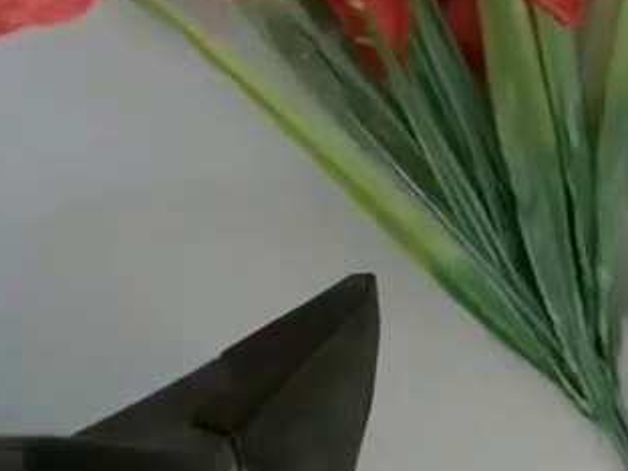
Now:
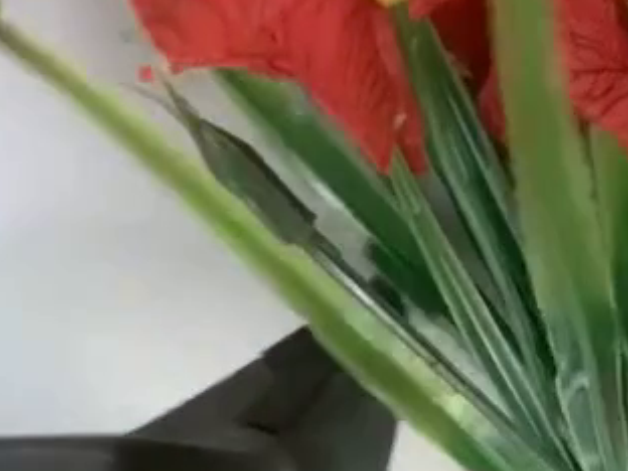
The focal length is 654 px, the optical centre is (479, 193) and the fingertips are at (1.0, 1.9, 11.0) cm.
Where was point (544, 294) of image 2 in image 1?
[507, 136]
